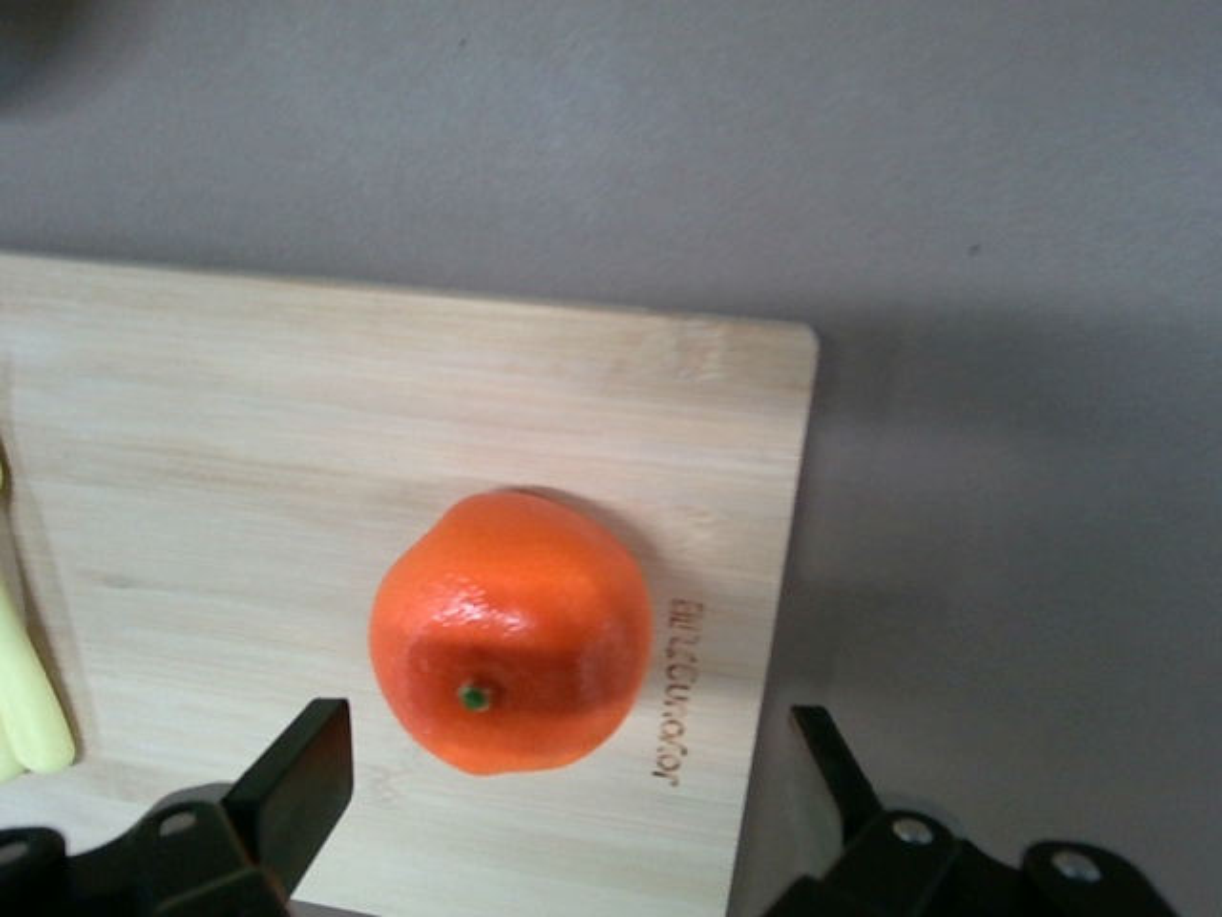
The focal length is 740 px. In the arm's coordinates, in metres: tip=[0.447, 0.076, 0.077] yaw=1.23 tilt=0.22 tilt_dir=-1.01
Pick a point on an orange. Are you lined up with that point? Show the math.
Orange: pixel (510, 625)
Going straight down, the gripper lands at: (585, 699)
Error right in the picture ≈ -0.017 m
Error up in the picture ≈ 0.021 m
Picture right, in the arm's axes = (cos(yaw), sin(yaw)) = (cos(1.23), sin(1.23)) = (0.334, 0.942)
Picture up, in the arm's axes = (-sin(yaw), cos(yaw)) = (-0.942, 0.334)
Move = error right · picture right + error up · picture up = -0.017 · (0.334, 0.942) + 0.021 · (-0.942, 0.334) = (-0.025, -0.009) m
Target = tip + move = (0.447, 0.076) + (-0.025, -0.009) = (0.422, 0.067) m
Length of the move = √((-0.025)² + (-0.009)²) = 0.027 m
Lined up (within 0.02 m)? 0.027 ≥ 0.02, so no
